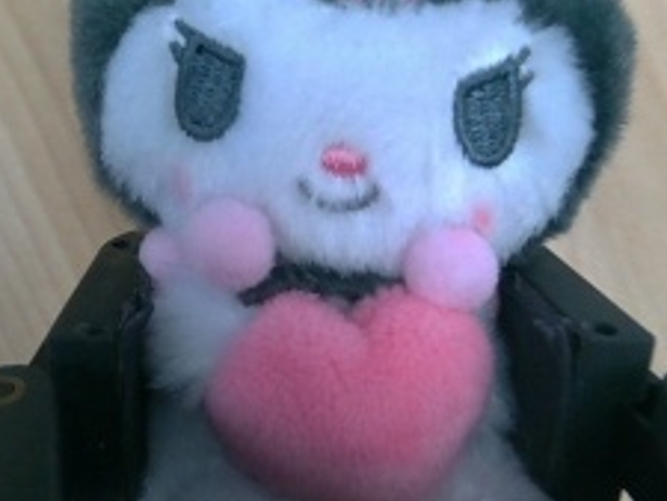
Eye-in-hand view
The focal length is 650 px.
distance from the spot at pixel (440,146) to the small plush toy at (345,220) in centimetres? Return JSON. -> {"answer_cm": 1.3}
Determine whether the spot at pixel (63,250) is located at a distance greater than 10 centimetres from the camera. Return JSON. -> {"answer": true}
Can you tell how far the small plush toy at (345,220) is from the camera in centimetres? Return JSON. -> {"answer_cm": 7.4}
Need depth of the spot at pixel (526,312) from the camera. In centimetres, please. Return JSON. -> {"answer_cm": 8.6}
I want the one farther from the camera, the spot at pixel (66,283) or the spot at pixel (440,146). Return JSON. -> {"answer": "spot at pixel (66,283)"}
